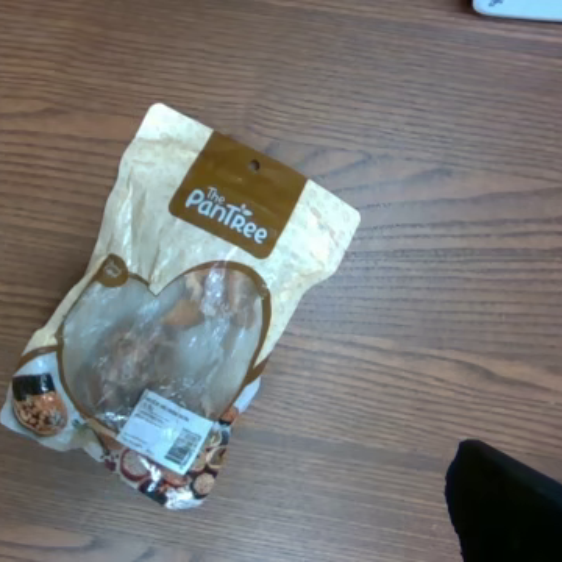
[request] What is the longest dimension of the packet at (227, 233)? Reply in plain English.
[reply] I make the packet at (227, 233) about 8.5 in.
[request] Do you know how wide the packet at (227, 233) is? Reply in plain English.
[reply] I'd estimate 5.1 in.
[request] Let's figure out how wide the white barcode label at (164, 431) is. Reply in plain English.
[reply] I'd put it at 1.9 in.
